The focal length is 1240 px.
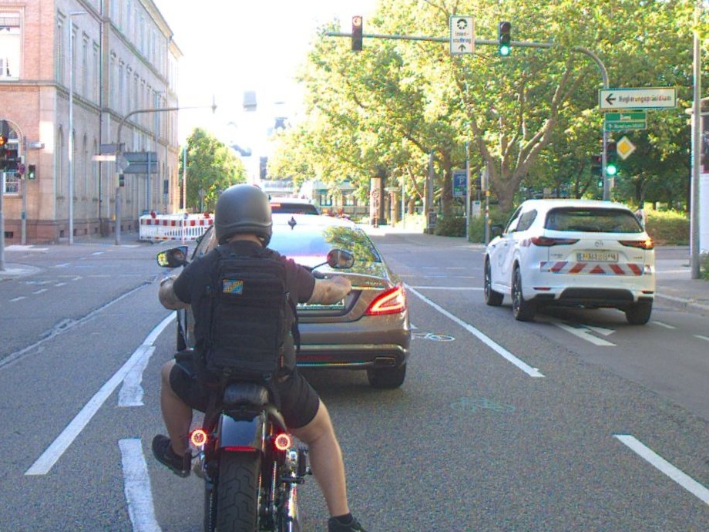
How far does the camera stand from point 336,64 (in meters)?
74.5

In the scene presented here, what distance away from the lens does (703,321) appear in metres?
18.3

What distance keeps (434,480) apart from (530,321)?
1052cm

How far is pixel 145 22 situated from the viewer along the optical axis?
75.4 m

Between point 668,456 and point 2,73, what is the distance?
43854 millimetres

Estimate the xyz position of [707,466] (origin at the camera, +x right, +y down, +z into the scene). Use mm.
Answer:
(2145, 1157, 7728)

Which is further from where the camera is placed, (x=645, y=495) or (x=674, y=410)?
(x=674, y=410)

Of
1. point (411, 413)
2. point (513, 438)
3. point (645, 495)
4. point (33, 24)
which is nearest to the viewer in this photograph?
point (645, 495)

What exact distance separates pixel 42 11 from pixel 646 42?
957 inches

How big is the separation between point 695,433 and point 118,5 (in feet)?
192

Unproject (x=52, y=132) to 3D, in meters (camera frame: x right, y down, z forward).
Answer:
(-11.66, -4.91, 47.53)

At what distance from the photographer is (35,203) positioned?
47645mm

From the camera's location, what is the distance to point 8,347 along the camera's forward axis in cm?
1393

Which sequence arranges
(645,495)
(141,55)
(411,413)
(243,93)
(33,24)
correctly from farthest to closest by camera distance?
1. (141,55)
2. (243,93)
3. (33,24)
4. (411,413)
5. (645,495)

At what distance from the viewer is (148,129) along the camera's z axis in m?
78.7

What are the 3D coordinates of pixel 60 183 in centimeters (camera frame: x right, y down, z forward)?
(-1196, -321, 5007)

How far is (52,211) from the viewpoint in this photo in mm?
47663

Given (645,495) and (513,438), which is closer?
(645,495)

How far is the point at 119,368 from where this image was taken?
1205cm

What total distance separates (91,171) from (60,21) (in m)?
9.08

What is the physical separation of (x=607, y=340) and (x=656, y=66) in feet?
122

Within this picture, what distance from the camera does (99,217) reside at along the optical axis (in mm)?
59402

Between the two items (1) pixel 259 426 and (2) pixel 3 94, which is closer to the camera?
(1) pixel 259 426
